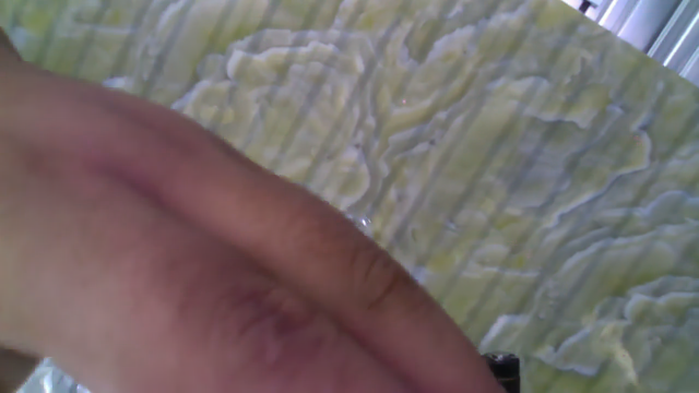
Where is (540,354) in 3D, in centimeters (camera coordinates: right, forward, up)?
(21.2, 56.2, -18.4)

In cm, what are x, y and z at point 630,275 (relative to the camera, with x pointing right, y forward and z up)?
(30.3, 54.0, -9.1)

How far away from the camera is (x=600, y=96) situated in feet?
1.673

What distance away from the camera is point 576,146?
1.705ft

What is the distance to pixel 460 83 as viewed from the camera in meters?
0.516

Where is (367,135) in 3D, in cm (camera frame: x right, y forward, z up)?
(1.6, 53.0, 6.1)

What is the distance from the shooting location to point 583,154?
52.1cm

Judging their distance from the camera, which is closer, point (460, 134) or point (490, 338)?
point (460, 134)

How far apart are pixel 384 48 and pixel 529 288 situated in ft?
1.003

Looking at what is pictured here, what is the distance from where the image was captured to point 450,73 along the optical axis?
0.514 metres

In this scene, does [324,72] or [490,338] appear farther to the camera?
[490,338]

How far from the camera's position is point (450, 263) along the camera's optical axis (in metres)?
0.550

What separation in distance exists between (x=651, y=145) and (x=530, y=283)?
0.191m

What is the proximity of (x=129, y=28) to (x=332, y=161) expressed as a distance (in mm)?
256

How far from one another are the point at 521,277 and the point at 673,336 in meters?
0.182

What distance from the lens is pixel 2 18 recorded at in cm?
53.0

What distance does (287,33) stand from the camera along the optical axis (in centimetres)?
51.6

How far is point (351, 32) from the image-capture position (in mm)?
512

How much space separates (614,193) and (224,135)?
422 mm

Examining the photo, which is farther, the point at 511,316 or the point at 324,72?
the point at 511,316

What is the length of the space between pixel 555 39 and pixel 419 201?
8.44 inches
